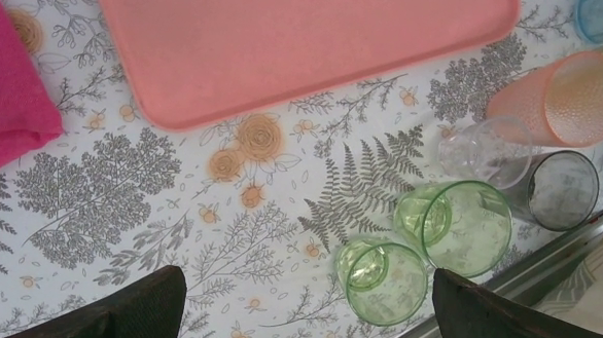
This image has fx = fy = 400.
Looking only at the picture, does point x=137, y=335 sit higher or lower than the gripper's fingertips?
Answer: Point x=137, y=335 is lower in the picture.
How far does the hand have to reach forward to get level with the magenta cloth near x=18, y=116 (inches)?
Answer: 7.4 inches in the pointing direction.
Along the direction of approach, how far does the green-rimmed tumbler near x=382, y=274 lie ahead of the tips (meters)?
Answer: 0.151 meters along the approach axis.
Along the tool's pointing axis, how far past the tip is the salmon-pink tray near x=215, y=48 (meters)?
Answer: Estimated 0.273 meters.
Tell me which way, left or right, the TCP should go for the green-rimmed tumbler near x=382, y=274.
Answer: Pretty sure it's right.
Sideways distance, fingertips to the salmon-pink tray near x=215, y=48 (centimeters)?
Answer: 8.5 centimeters left to line up with the salmon-pink tray near x=215, y=48.
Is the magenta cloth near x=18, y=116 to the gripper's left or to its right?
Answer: I'm going with left.
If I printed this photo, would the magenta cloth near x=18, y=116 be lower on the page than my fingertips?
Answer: No.
